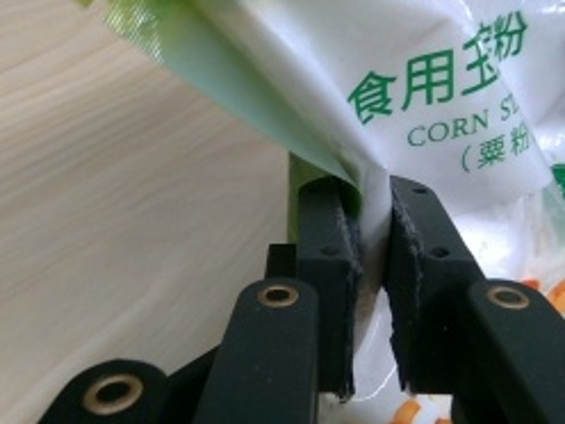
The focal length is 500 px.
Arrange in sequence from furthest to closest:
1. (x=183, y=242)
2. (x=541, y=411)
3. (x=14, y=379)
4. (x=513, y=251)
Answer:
(x=183, y=242), (x=14, y=379), (x=513, y=251), (x=541, y=411)

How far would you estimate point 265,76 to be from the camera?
0.08 m

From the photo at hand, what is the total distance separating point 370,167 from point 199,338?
0.10 meters

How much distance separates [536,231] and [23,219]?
6.53 inches

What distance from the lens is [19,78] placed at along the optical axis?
0.22 meters

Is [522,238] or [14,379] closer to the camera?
[522,238]

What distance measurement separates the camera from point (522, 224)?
0.367ft

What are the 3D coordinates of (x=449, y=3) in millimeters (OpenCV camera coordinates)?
(30, -38, 85)

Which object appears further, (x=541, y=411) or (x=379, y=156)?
(x=379, y=156)

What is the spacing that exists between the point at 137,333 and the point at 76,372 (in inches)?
0.80

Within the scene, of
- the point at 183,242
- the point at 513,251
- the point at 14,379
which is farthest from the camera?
the point at 183,242

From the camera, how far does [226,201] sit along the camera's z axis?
8.04 inches

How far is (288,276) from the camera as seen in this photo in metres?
0.08

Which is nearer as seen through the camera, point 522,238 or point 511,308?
point 511,308

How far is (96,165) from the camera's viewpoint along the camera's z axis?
202mm

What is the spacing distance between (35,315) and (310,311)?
12.7 cm

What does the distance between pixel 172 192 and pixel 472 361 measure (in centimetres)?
15.4

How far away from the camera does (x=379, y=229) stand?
0.09 metres

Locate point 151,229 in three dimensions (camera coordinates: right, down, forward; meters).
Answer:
(-0.048, 0.006, 0.189)

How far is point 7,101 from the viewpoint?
213 millimetres

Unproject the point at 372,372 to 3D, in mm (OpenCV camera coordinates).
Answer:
(18, 32, 100)

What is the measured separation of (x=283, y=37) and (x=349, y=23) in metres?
0.01

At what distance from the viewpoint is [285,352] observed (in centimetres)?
5.9
